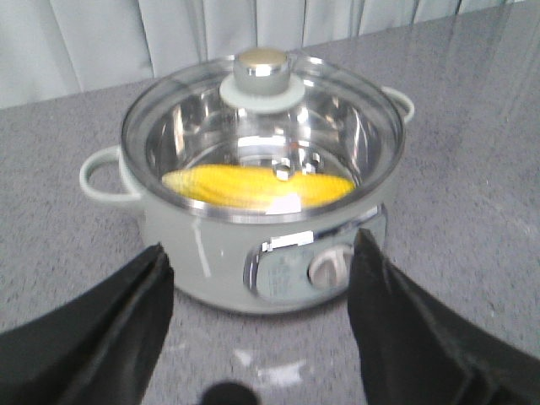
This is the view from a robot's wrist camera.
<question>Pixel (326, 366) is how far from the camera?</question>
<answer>Roughly 0.335 meters</answer>
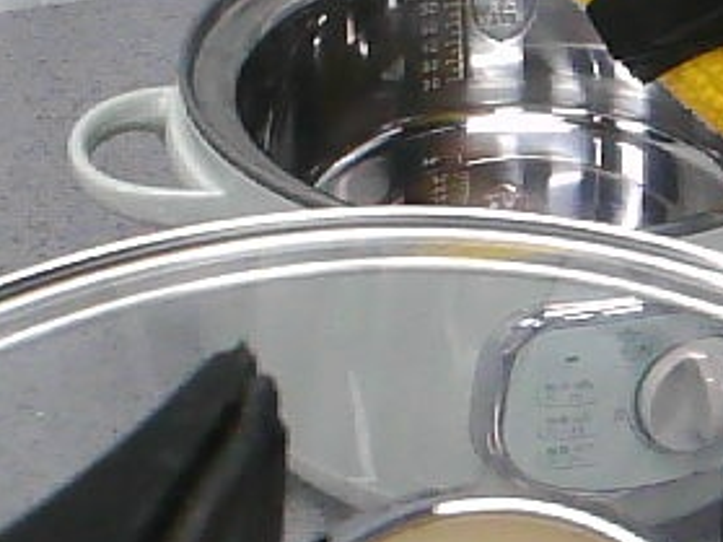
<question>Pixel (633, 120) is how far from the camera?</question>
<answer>Roughly 0.518 meters</answer>
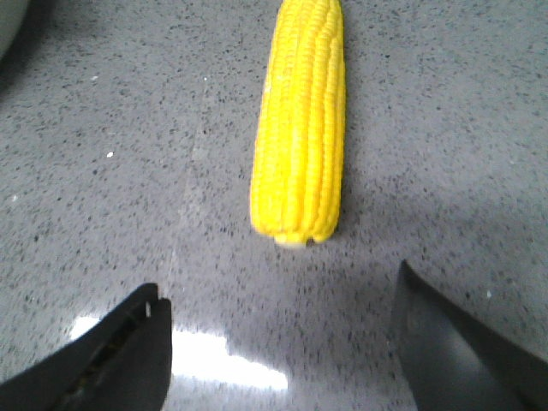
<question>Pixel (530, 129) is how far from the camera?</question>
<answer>Roughly 0.265 meters</answer>
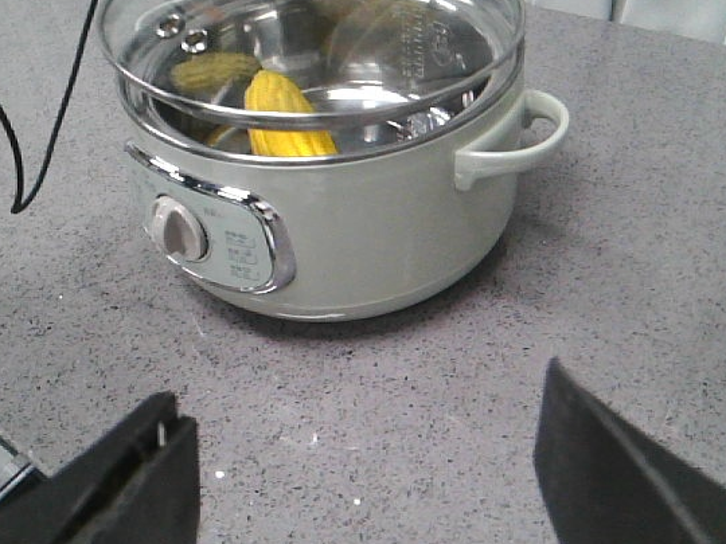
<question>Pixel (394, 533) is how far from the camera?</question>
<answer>Roughly 0.322 meters</answer>
